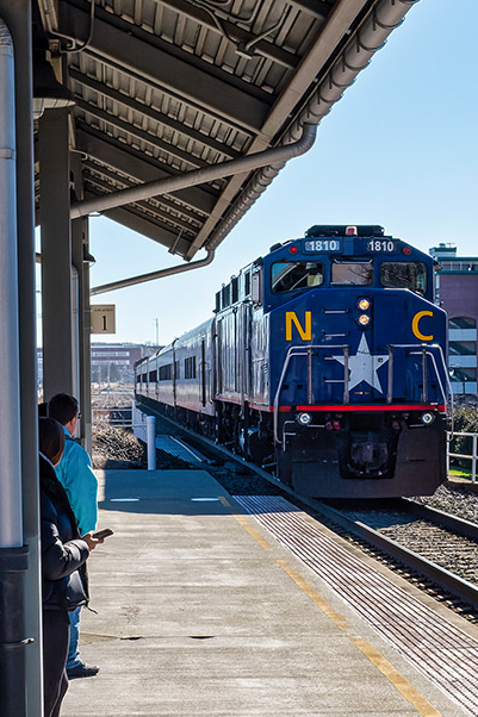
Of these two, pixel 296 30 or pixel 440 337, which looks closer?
pixel 296 30

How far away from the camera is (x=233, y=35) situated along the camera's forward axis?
827 cm

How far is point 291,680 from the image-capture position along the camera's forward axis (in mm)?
7334

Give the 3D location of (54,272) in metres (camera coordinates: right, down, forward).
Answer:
(-1.67, -0.78, 10.37)

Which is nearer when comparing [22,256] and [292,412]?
[22,256]

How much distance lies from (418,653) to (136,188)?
443 cm

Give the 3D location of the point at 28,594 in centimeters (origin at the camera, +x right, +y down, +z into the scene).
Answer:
(-81, 91, 450)

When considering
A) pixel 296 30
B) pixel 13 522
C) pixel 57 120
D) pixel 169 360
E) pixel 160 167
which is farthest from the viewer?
pixel 169 360

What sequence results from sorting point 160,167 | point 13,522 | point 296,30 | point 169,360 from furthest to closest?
point 169,360
point 160,167
point 296,30
point 13,522

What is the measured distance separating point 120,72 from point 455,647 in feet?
18.3

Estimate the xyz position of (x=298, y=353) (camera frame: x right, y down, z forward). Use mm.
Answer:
(883, -84, 17089)

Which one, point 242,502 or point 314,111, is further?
point 242,502

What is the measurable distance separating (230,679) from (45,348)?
3.84 meters

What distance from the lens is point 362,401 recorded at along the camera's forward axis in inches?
668

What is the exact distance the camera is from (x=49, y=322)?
34.4ft

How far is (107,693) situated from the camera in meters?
7.09

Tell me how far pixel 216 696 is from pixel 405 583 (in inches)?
177

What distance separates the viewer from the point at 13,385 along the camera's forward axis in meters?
4.49

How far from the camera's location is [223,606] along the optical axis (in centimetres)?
950

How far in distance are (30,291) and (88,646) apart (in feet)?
14.0

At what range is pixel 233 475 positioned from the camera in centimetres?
2168

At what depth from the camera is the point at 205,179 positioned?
31.3 feet

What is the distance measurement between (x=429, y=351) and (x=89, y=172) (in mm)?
5711
